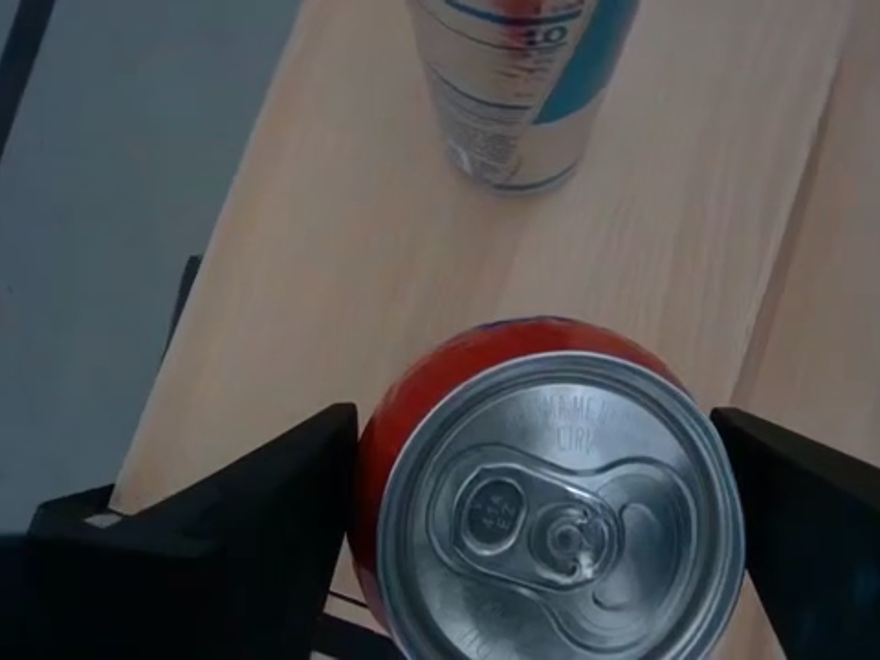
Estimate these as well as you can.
(1) sideways and vertical correction to aim the gripper at the slim silver-and-blue can at (521, 55)? Report lengths in cm. Roughly is fine.
Solution: left: 1; up: 7
(2) Work out where to send the fingers, relative to themselves, to reach the red can at (538, 424). Report lengths in cm. Roughly is fine.
Solution: left: 0; up: 1; back: 2
(3) how far ahead of the gripper tips is the slim silver-and-blue can at (521, 55) along its axis
Report lengths in cm. Roughly is fine. Just the number.
Solution: 3
